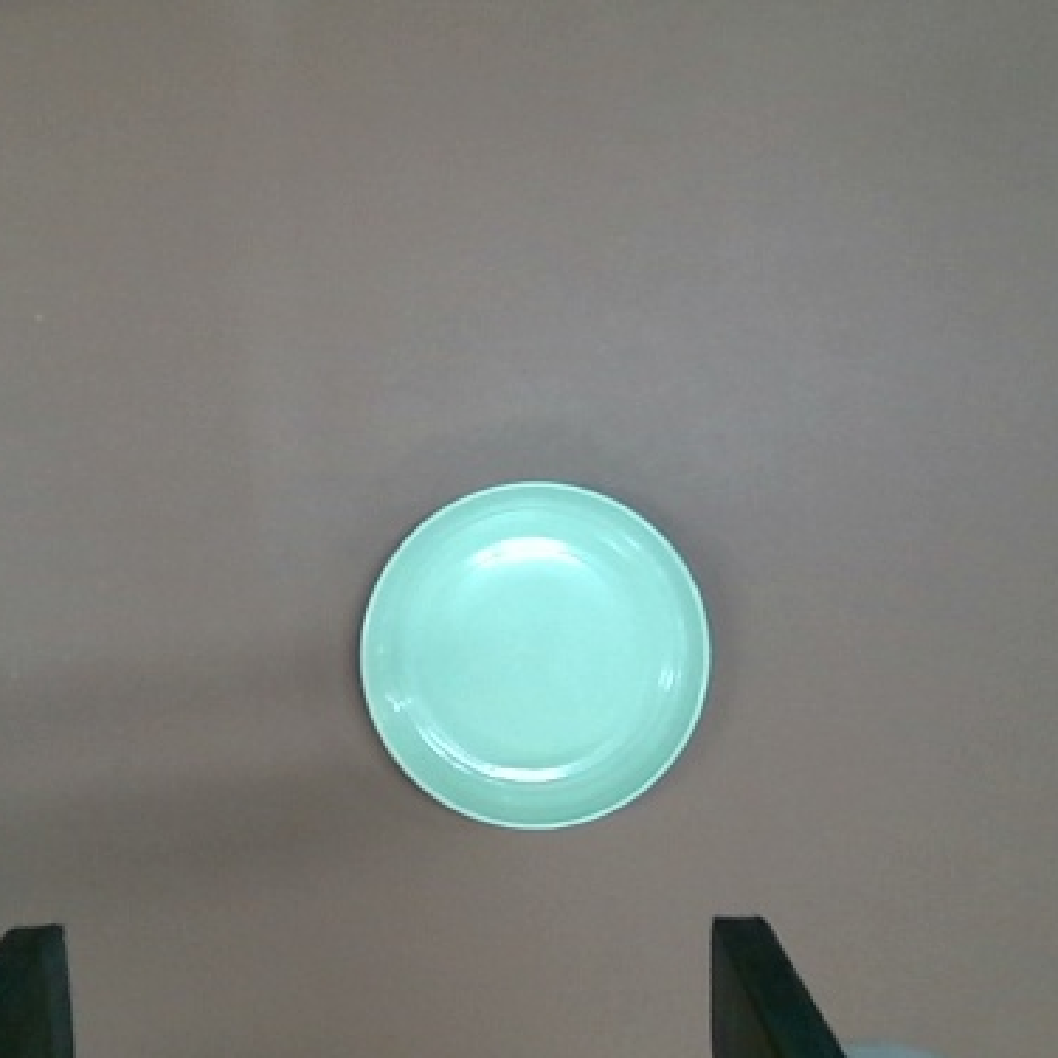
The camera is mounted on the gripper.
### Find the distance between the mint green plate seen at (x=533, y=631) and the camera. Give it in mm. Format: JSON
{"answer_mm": 638}

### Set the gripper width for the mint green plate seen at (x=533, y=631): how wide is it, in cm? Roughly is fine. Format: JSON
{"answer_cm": 20}

